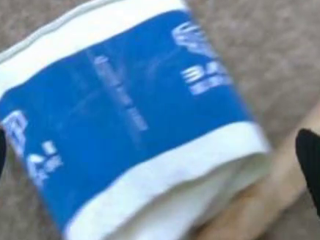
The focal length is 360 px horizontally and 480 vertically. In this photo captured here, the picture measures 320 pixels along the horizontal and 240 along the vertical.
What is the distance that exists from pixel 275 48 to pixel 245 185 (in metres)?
0.08

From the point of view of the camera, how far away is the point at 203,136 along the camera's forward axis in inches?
5.51

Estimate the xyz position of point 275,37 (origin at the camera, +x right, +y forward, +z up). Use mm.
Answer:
(65, 213, 35)

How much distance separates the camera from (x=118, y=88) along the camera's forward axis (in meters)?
0.15

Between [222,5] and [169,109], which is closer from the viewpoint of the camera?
[169,109]

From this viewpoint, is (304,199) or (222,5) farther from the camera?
(222,5)

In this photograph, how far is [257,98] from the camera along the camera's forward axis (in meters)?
0.19

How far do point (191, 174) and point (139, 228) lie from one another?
2.4 centimetres

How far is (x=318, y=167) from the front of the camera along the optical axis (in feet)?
0.38

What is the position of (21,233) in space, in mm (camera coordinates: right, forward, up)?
(-65, 161, -40)

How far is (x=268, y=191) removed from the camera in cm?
15.7

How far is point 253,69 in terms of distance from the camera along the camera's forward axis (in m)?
0.20

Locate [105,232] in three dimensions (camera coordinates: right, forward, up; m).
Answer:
(-0.020, 0.124, -0.030)

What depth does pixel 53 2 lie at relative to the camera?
0.27 m

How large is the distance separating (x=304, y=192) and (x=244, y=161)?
3.3 centimetres

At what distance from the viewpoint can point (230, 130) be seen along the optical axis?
14.2 centimetres

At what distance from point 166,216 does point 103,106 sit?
4.3 centimetres

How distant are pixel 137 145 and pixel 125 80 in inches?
1.03

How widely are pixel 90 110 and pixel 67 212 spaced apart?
3.4cm

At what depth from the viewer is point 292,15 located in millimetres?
221
